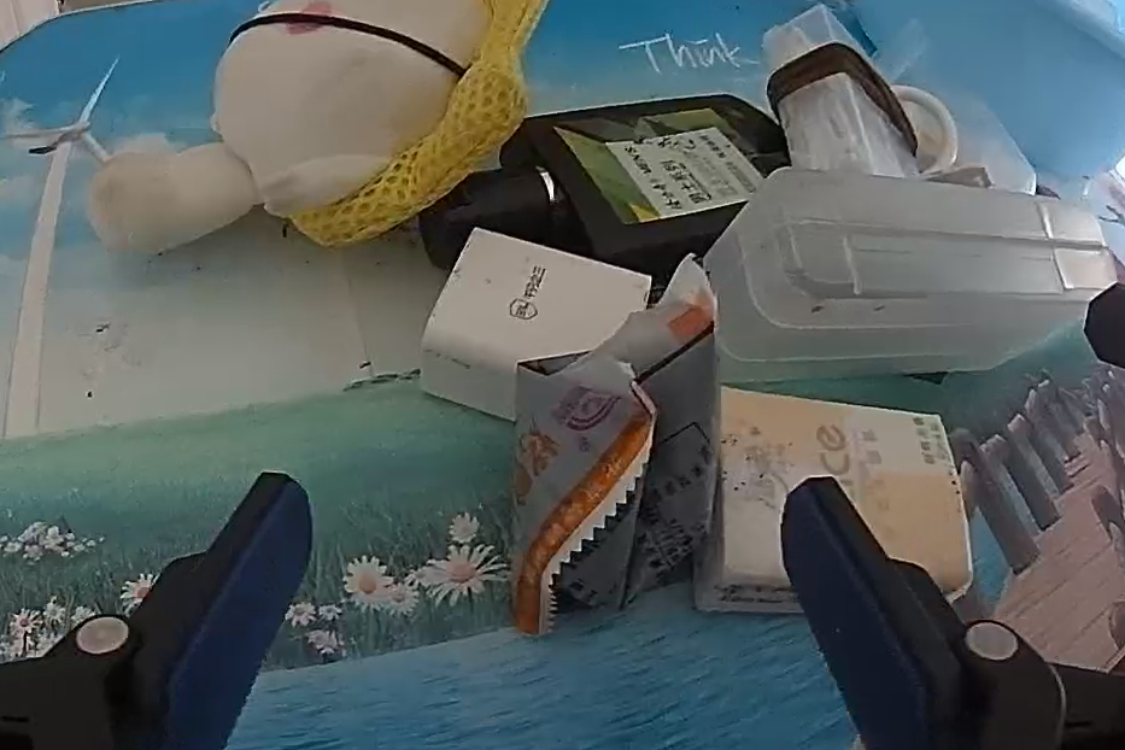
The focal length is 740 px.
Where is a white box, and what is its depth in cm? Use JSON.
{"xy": [514, 299], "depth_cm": 16.1}
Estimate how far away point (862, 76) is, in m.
0.200
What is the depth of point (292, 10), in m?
0.167
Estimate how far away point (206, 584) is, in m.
0.078
